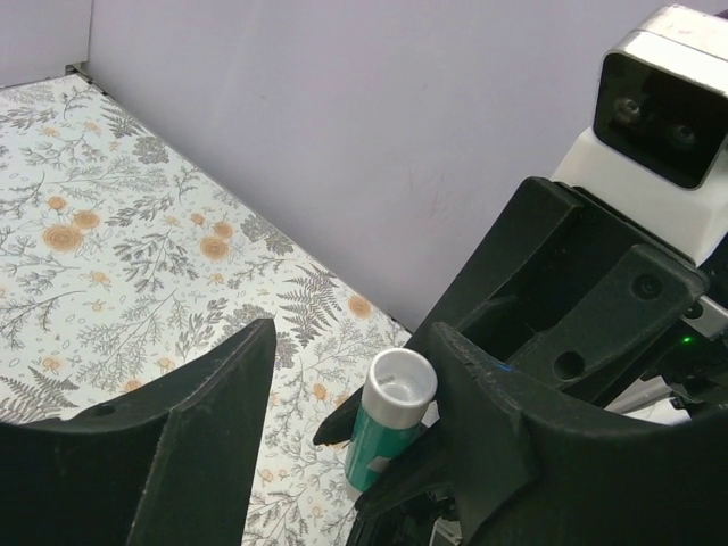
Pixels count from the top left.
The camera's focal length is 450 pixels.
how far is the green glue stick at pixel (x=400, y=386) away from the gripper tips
roughly 3.3 centimetres
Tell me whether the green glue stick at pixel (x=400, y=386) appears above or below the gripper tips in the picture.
below
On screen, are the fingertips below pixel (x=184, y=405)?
no
